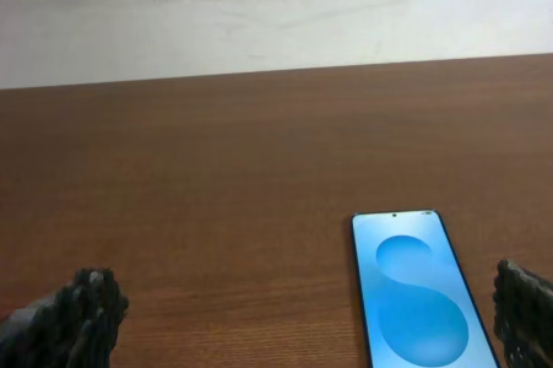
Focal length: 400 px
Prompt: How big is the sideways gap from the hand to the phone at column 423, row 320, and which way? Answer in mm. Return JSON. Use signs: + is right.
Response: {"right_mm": 77}

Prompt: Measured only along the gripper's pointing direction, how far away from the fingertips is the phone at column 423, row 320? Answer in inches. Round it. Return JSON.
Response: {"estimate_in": 5}

